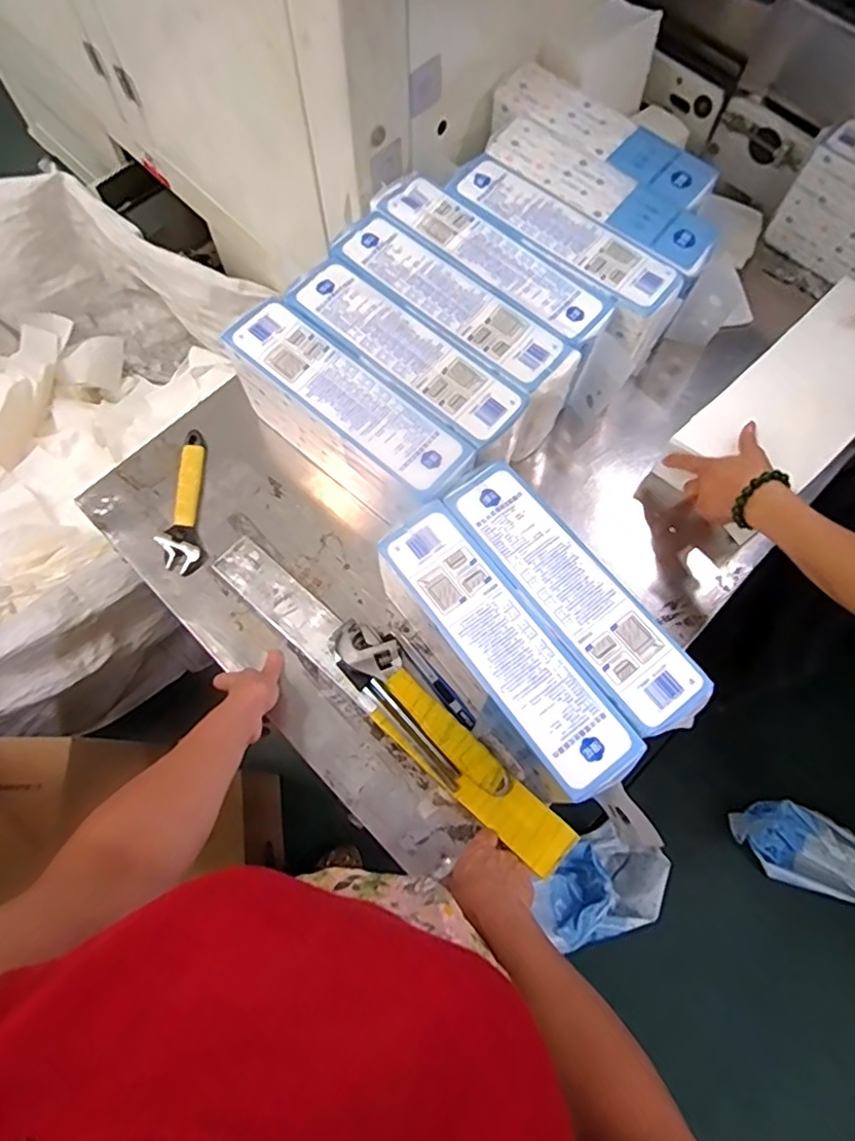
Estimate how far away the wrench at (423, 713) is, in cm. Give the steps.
Edge pixels: (341, 625), (496, 796)
True span across the line of sight: about 27.0 cm
Span in the image = sqrt((496 - 341)^2 + (796 - 625)^2) = 231 px
Focal length: about 620 px
Depth = focal length * true span / span in the image = 620 * 27.0 / 231 = 72.5 cm
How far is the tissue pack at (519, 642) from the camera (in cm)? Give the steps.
Edge pixels: (395, 530), (610, 786)
True span across the line of sight: about 36.4 cm
Span in the image = sqrt((610 - 395)^2 + (786 - 530)^2) = 334 px
Depth = focal length * true span / span in the image = 620 * 36.4 / 334 = 67.6 cm
